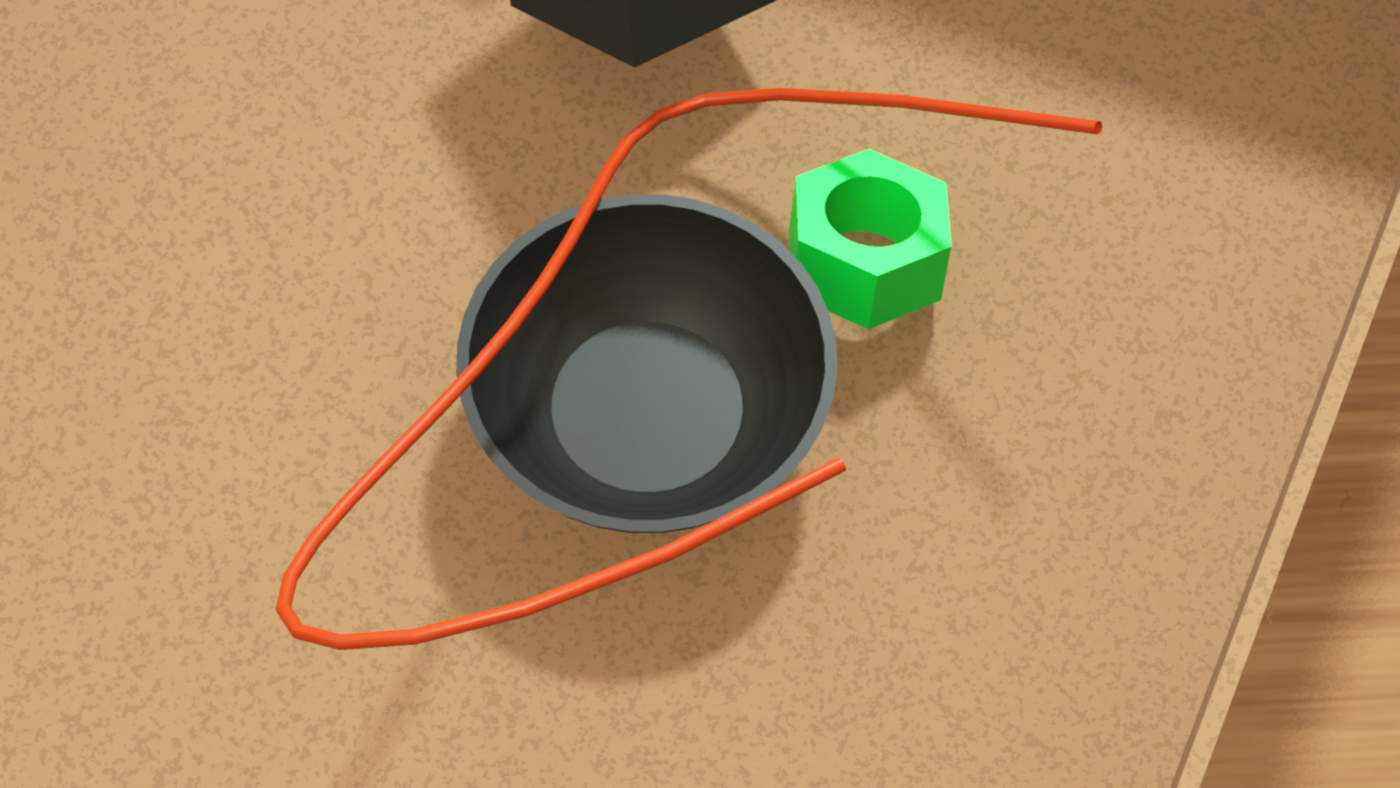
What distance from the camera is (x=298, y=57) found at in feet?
2.858

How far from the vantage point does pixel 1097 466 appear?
2.687ft

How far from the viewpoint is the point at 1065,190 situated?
0.855 m

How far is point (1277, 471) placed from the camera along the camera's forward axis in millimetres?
819

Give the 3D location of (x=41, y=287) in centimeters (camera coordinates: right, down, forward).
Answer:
(-16.9, -2.7, 83.8)

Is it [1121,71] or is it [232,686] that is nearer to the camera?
[232,686]

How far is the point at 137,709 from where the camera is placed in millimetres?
786

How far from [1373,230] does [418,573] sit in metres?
0.264

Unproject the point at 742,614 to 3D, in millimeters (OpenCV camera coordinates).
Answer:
(10, 54, 799)

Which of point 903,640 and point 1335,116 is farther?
point 1335,116

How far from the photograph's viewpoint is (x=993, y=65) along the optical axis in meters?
0.873

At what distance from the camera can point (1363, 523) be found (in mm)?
816

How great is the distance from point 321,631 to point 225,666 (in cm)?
12.3

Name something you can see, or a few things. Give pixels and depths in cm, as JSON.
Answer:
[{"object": "nut", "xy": [882, 210], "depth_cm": 83.9}]

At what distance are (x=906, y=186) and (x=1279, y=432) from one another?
0.113 m

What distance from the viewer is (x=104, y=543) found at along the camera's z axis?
806 mm

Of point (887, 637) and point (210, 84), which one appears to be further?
point (210, 84)

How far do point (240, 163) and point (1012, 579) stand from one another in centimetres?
23.0
